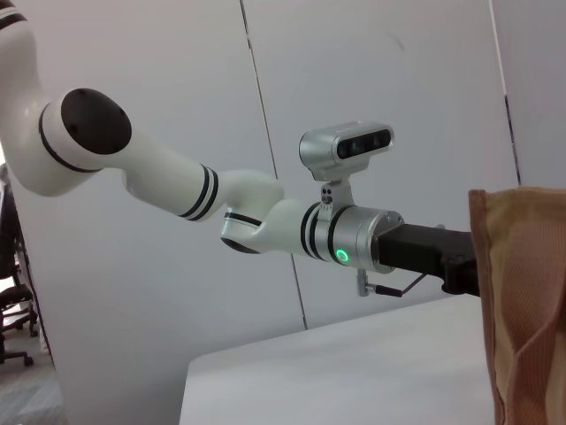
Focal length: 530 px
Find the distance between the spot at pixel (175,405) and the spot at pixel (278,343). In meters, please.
0.196 m

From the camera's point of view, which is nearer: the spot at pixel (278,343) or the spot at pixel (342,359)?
the spot at pixel (342,359)

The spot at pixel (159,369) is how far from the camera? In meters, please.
0.841 m

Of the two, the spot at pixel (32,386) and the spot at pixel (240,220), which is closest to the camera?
the spot at pixel (240,220)

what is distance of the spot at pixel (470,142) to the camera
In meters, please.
0.865 m

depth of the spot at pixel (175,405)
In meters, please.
0.848 m

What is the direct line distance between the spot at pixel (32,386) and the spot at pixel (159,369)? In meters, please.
2.249 m

